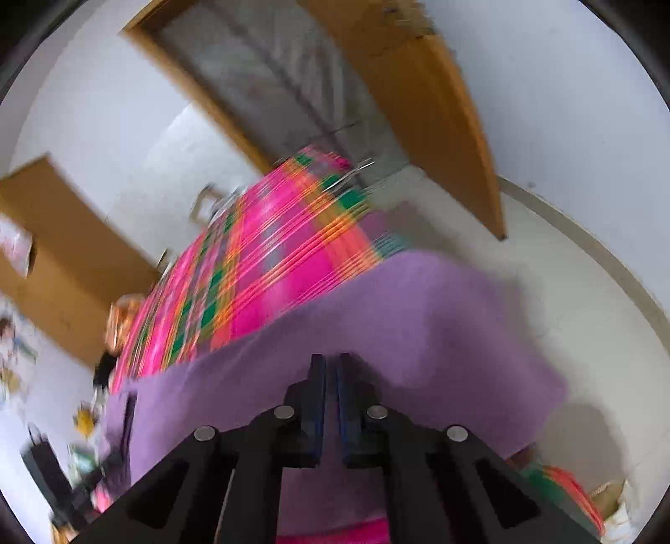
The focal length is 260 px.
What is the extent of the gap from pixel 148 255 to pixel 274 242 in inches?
65.11

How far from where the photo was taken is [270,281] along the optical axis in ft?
0.784

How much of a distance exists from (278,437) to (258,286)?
0.195m

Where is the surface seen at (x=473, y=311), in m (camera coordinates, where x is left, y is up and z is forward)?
(-0.063, -0.008, 0.103)

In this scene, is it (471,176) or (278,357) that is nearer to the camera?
(278,357)

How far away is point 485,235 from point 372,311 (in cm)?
107.4

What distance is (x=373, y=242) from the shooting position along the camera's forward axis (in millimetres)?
185

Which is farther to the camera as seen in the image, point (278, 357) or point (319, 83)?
point (319, 83)

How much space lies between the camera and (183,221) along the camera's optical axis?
52.98 inches

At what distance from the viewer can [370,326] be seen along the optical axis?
0.131m

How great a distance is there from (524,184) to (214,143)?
152.4 cm

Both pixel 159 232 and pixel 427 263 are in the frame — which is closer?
pixel 427 263

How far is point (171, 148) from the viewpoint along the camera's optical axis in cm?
104.1

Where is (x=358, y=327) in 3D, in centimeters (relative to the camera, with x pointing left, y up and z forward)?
(-1.4, -1.8, 13.5)

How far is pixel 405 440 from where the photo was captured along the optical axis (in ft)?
0.201

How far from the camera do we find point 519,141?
0.645 metres

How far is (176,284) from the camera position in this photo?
0.511 meters

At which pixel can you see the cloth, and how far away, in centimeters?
[419, 318], 11.6 centimeters

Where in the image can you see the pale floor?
(565, 301)
